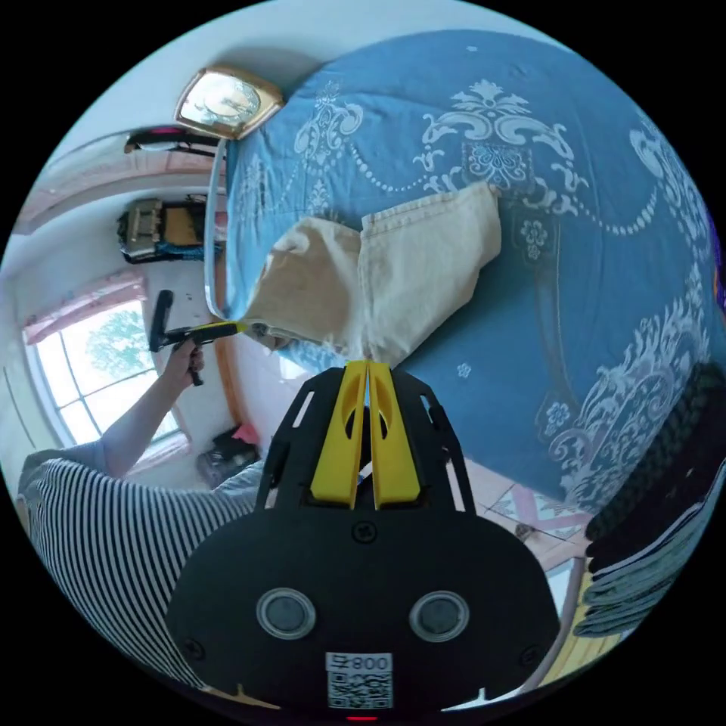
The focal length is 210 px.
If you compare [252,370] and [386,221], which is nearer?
[386,221]

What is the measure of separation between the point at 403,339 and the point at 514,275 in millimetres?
171

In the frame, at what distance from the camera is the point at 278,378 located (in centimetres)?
195.8

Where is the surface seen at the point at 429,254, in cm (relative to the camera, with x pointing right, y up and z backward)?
(8.4, 14.7, -24.1)

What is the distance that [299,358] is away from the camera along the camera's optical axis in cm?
52.5

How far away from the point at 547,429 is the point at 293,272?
0.50 meters

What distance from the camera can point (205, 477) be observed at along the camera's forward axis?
2600 mm

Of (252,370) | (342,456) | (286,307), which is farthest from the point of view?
(252,370)

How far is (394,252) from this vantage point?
27.2cm

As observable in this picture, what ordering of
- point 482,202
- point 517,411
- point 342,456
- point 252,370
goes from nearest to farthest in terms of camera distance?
1. point 342,456
2. point 482,202
3. point 517,411
4. point 252,370

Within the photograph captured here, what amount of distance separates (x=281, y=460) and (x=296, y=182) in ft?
1.87

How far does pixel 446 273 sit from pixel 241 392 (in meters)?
3.23

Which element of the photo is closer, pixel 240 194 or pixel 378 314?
pixel 378 314

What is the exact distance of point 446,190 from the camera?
21.3cm

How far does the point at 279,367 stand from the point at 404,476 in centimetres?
199.0

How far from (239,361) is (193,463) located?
205.4cm

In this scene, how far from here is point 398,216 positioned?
0.842 ft

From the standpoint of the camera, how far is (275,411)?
2263 mm

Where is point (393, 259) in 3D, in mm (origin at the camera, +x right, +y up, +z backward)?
(41, 156, -275)

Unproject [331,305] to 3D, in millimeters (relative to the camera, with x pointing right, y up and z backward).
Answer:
(-60, 117, -373)

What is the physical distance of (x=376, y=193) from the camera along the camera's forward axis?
273 mm

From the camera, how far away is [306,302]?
1.226 feet

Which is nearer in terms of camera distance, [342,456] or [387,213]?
[342,456]
